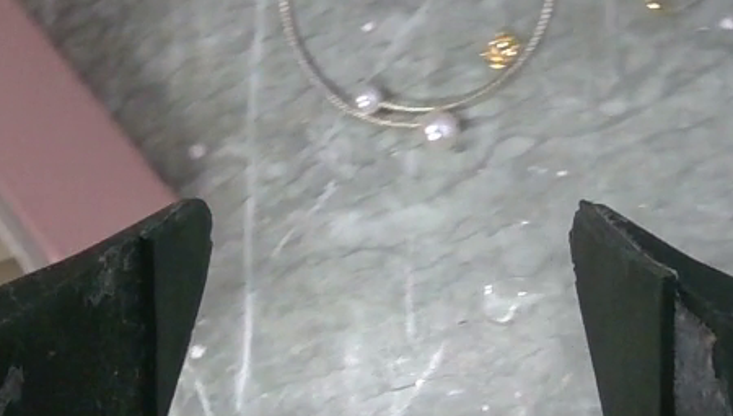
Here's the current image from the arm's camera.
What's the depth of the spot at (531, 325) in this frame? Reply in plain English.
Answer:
Roughly 28.3 cm.
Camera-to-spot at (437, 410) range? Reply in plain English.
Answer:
The spot at (437, 410) sits about 30.6 cm away.
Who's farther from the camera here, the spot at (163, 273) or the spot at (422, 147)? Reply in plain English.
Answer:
That's the spot at (422, 147).
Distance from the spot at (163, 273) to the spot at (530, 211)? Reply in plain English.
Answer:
I get 17.5 cm.
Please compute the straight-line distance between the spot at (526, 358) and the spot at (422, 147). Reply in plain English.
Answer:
They're about 9.4 cm apart.
